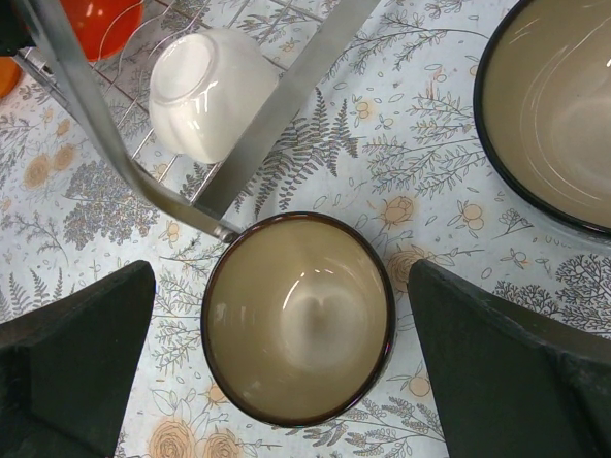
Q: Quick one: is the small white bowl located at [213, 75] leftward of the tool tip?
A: Yes
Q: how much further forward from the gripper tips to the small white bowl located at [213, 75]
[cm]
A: ~16.1 centimeters
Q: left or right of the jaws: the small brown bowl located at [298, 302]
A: Right
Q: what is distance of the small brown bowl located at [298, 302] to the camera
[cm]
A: ~28.9 centimeters
